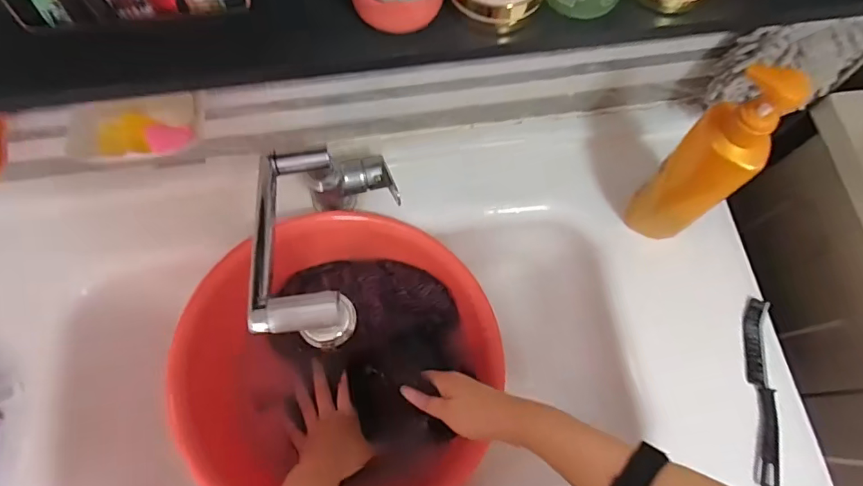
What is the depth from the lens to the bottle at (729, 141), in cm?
50.1
